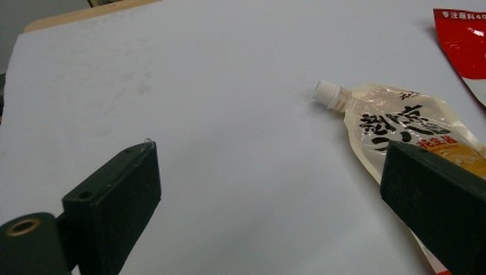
Input: If the red packet at (x=460, y=24) swapped spots with whatever lies at the centre of the frame, would the centre item head right or left?
Output: right
Input: Were the wrist camera rolled upside down about its lens axis, would the ridged white plastic cap at (x=326, y=95) show up to the left or right of the red packet at (x=460, y=24)?
Output: right
Input: If you index the photo as a matrix with rows counted from the top, does the red packet at (x=460, y=24) sit in a later row than the ridged white plastic cap at (x=326, y=95)?
Output: no
